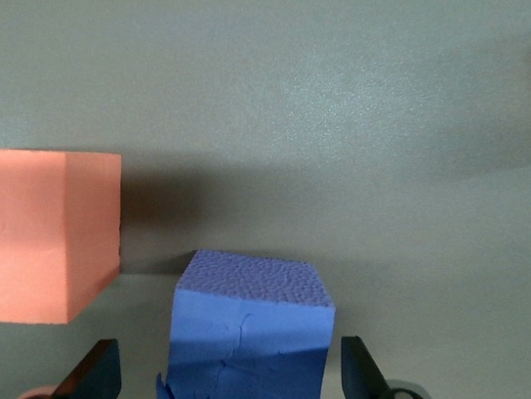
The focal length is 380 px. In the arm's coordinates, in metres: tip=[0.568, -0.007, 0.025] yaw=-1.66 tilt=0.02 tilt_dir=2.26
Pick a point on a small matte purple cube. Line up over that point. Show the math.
Small matte purple cube: pixel (249, 346)
Going straight down, the gripper lands at: (231, 342)
Gap right in the image ≈ 0.008 m
Gap up in the image ≈ 0.012 m
Image right, in the arm's axes = (cos(yaw), sin(yaw)) = (cos(-1.66), sin(-1.66)) = (-0.089, -0.996)
Image up, in the arm's axes = (-sin(yaw), cos(yaw)) = (0.996, -0.089)
Move = gap right · image right + gap up · image up = 0.008 · (-0.089, -0.996) + 0.012 · (0.996, -0.089) = (0.011, -0.009) m
Target = tip + move = (0.568, -0.007) + (0.011, -0.009) = (0.579, -0.016) m
Length of the move = √(0.011² + (-0.009)²) = 0.014 m
Already lined up (within 0.02 m)? 0.014 < 0.02, so yes
